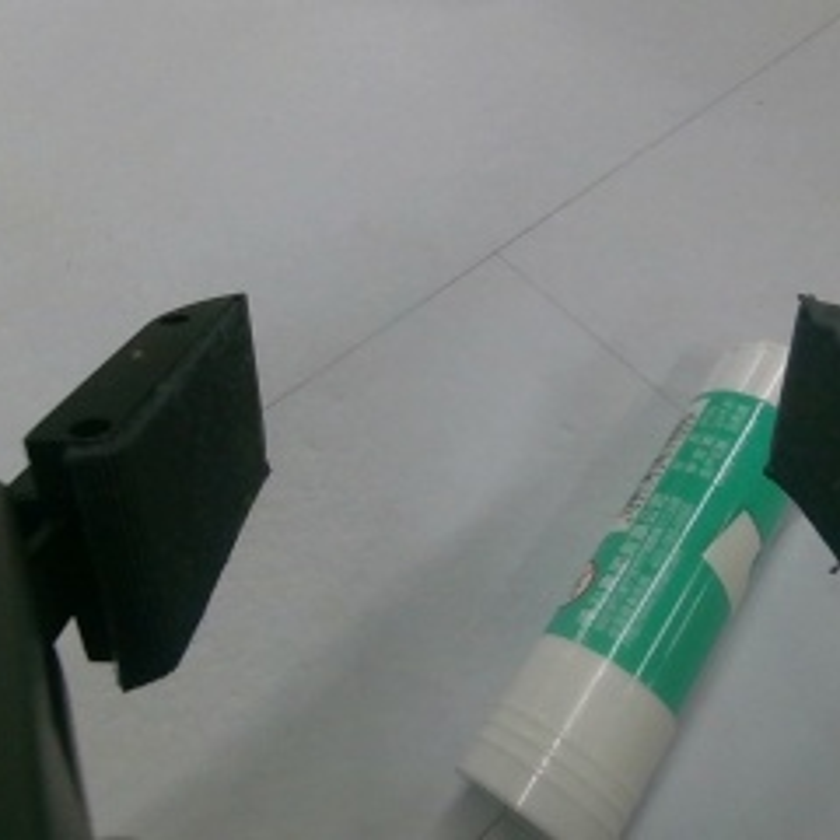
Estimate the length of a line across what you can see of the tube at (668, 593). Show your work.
Actual size: about 2.3 cm
Edge pixels: (599, 549), (723, 628)
Apparent size = sqrt((723 - 599)^2 + (628 - 549)^2) = 147 px
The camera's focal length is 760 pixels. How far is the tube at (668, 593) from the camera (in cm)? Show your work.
Distance = focal length * actual size / apparent size = 760 * 2.3 / 147 = 11.9 cm
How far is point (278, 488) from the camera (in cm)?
15.5
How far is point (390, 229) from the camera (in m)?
0.19
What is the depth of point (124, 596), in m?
0.08
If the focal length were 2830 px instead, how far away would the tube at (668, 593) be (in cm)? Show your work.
Distance = focal length * actual size / apparent size = 2830 * 2.3 / 147 = 44.3 cm
